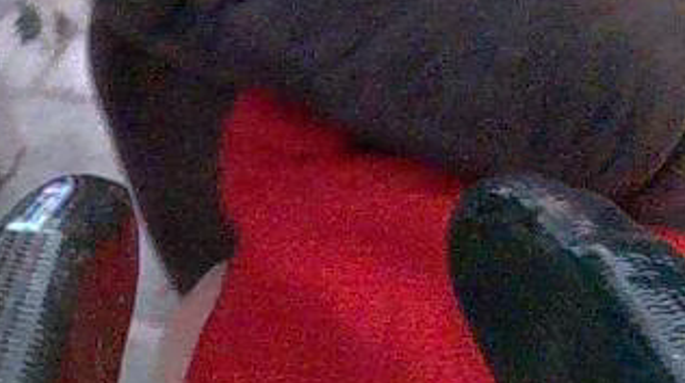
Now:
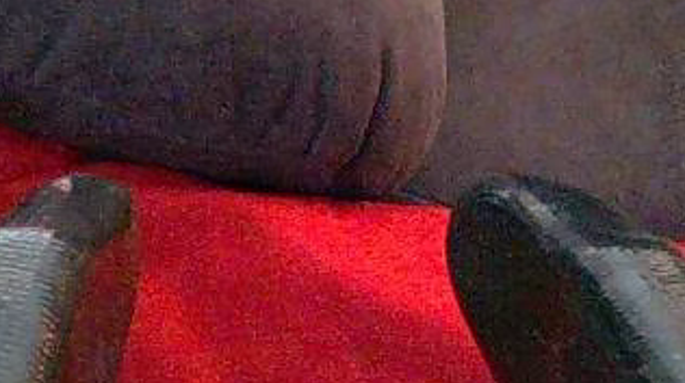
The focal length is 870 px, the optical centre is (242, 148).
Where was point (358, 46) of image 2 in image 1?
[675, 81]
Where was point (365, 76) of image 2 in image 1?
[679, 113]
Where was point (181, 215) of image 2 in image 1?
hidden
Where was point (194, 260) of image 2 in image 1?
hidden
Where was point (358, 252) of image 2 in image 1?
hidden
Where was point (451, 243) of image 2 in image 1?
on the gripper
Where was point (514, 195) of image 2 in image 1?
on the gripper
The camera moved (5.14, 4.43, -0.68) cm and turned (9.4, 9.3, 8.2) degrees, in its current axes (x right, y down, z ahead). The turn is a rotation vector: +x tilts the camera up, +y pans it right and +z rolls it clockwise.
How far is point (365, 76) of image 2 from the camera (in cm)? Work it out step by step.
Match in image 1: (679, 113)
Lens distortion: small
Without the rotation = (679, 113) rotated by (-9.4, -9.3, -8.2) degrees = (516, 205)
Disparity in x = 516 - 365 = 151 px
Pixels from centre = 516 - 242 = 274 px
Depth = (focal length · move right - pixels from centre · move ahead) / disparity = (870 · 5.14 - 274 · (-0.68)) / 151 = (4471.8 - (-186.32)) / 151 = 4658.12 / 151 = 30.8 cm
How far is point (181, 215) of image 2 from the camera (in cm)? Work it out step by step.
Match in image 1: hidden, so can't triangulate
Depth by eye ≈ 29.8 cm
